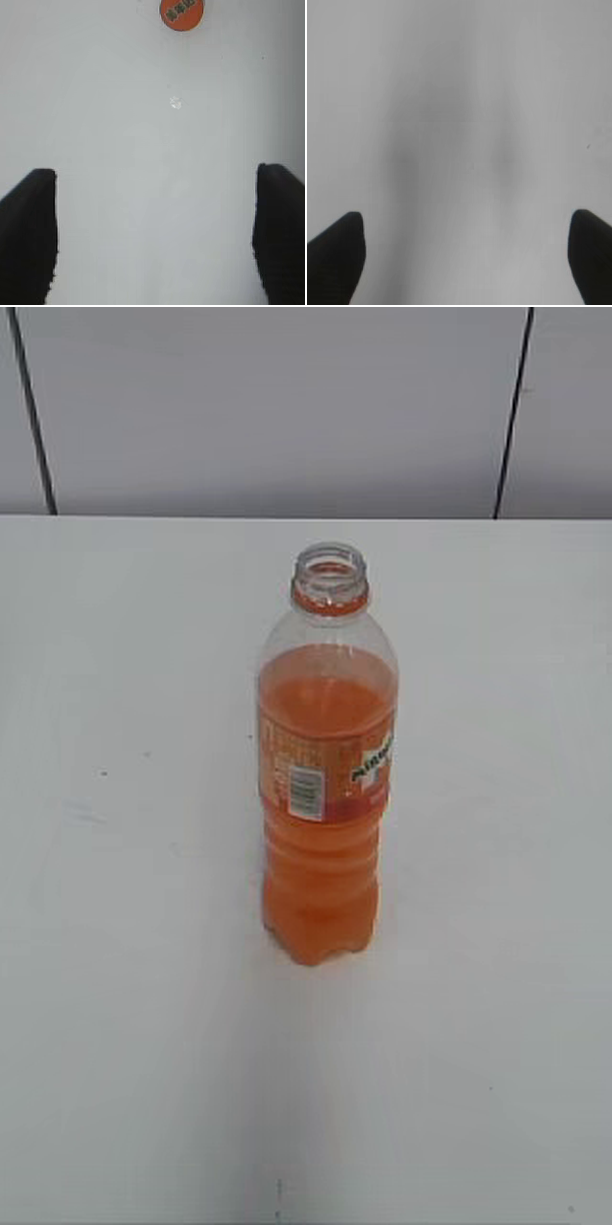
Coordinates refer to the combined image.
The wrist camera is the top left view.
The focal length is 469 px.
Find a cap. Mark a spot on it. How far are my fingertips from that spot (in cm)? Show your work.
Where the fingertips would meet: pixel (157, 202), depth ≈ 12.1 cm
Cap: pixel (180, 8), depth ≈ 29.9 cm
Forward = object depth - fingertip depth = 29.9 - 12.1 = 17.8 cm
Right of the fingertips ≈ 1.3 cm
Down from the fingertips ≈ -8.6 cm
Straight-line distance = sqrt(forward^2 + right^2 + down^2) = sqrt(17.8^2 + 1.3^2 + (-8.6)^2) = 19.8 cm
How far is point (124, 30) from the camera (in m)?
0.317
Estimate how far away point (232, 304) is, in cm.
34.1
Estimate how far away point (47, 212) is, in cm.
10.8
